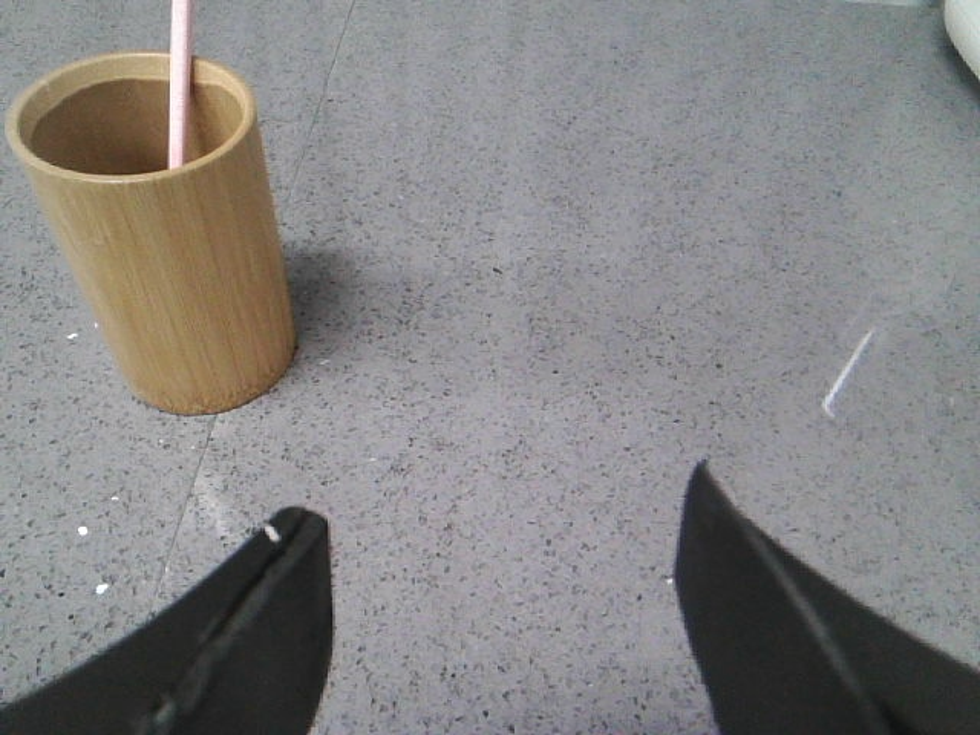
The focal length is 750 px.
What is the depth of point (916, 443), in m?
0.357
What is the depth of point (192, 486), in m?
0.319
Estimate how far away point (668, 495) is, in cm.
33.1
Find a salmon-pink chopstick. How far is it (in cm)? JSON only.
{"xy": [181, 80], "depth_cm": 28.6}
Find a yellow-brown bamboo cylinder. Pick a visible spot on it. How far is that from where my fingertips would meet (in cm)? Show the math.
Where the fingertips would meet: at (504, 556), depth: about 11.7 cm
Yellow-brown bamboo cylinder: at (158, 230), depth: about 25.8 cm
Forward = object depth - fingertip depth = 25.8 - 11.7 = 14.1 cm
Right of the fingertips: about -11.4 cm
Down from the fingertips: about -7.3 cm
Straight-line distance = sqrt(forward^2 + right^2 + down^2) = sqrt(14.1^2 + (-11.4)^2 + (-7.3)^2) = 19.5 cm
